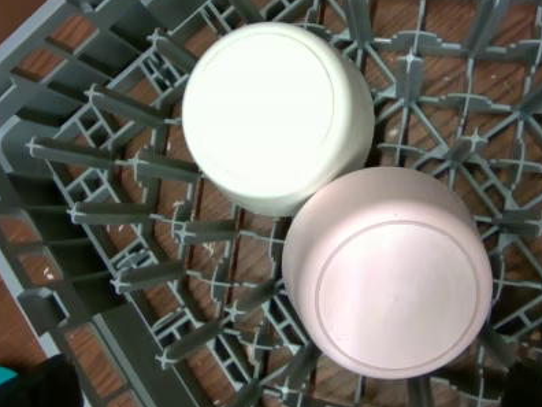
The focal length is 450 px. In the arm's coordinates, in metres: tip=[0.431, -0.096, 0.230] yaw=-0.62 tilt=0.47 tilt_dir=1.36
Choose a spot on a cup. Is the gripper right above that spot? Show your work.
Cup: pixel (386, 273)
Going straight down, the gripper lands at: (343, 288)
Offset right in the picture ≈ 0.021 m
Offset up in the picture ≈ 0.008 m
Picture right, in the arm's axes = (cos(yaw), sin(yaw)) = (cos(-0.62), sin(-0.62)) = (0.814, -0.581)
Picture up, in the arm's axes = (-sin(yaw), cos(yaw)) = (0.581, 0.814)
Move = offset right × picture right + offset up × picture up = 0.021 × (0.814, -0.581) + 0.008 × (0.581, 0.814) = (0.022, -0.006) m
Target = tip + move = (0.431, -0.096) + (0.022, -0.006) = (0.453, -0.102) m
Length of the move = √(0.022² + (-0.006)²) = 0.023 m
Lined up (within 0.02 m)? 0.023 ≥ 0.02, so no
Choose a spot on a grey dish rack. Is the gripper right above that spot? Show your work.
Grey dish rack: pixel (58, 145)
Going straight down, the gripper lands at: (343, 288)
Offset right in the picture ≈ -0.192 m
Offset up in the picture ≈ 0.082 m
Picture right, in the arm's axes = (cos(yaw), sin(yaw)) = (cos(-0.62), sin(-0.62)) = (0.814, -0.581)
Picture up, in the arm's axes = (-sin(yaw), cos(yaw)) = (0.581, 0.814)
Move = offset right × picture right + offset up × picture up = -0.192 × (0.814, -0.581) + 0.082 × (0.581, 0.814) = (-0.109, 0.178) m
Target = tip + move = (0.431, -0.096) + (-0.109, 0.178) = (0.322, 0.082) m
Length of the move = √((-0.109)² + 0.178²) = 0.209 m
Lined up (within 0.02 m)? 0.209 ≥ 0.02, so no
